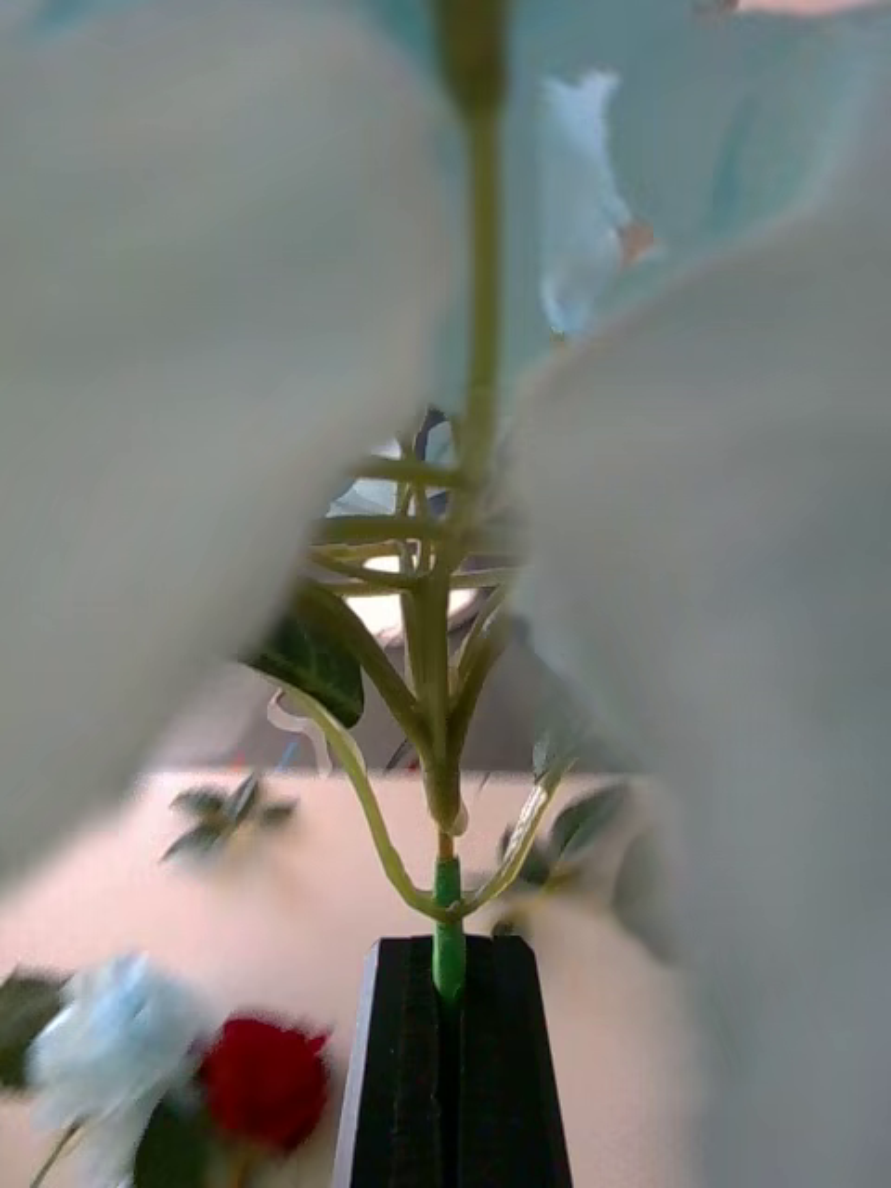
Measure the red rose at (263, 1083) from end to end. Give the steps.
Actual span ~ 7.7 cm
Endpoints: (201, 1068), (326, 1099)
Span in pixels = sqrt((326 - 201)**2 + (1099 - 1068)**2) = 129 px
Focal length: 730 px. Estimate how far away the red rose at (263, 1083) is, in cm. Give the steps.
Depth = focal length * actual span / span in pixels = 730 * 7.7 / 129 = 43.6 cm
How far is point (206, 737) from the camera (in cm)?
210.9
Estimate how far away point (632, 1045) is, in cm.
40.7
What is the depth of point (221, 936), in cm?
58.2
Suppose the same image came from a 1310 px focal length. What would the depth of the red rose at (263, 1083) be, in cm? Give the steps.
Depth = focal length * actual span / span in pixels = 1310 * 7.7 / 129 = 78.2 cm
